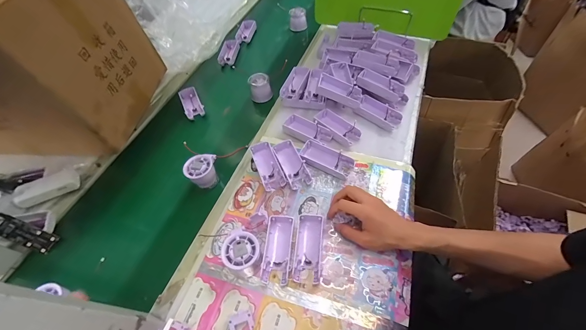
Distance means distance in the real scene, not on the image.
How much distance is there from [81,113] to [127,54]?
0.626 ft

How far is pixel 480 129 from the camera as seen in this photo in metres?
0.842

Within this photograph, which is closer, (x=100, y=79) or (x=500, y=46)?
(x=100, y=79)

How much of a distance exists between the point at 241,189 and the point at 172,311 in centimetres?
23.1

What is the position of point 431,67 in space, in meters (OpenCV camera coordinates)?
(0.539, -0.377, 1.029)

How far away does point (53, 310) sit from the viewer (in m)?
0.236

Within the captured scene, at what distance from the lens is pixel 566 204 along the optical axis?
2.572 ft

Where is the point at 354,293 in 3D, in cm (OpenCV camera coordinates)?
(9.6, 19.8, 41.0)

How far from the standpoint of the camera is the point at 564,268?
33.3cm

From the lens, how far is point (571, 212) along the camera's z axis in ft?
2.538

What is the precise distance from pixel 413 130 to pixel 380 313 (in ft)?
1.243

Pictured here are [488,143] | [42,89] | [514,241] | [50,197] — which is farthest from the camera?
[488,143]

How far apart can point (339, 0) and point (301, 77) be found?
0.427 m

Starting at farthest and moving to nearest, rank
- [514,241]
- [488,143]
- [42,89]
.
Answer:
[488,143]
[42,89]
[514,241]

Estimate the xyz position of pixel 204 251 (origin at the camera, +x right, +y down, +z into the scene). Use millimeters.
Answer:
(-153, 150, 461)

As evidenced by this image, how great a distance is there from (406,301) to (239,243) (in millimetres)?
276

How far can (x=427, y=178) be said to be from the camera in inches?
36.89

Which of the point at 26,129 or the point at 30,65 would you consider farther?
the point at 26,129

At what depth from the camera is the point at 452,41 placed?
92.9cm

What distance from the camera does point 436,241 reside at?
40.0 cm

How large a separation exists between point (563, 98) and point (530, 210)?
0.537m

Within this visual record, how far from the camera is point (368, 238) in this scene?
42.4 centimetres

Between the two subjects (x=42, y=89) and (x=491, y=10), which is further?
(x=491, y=10)
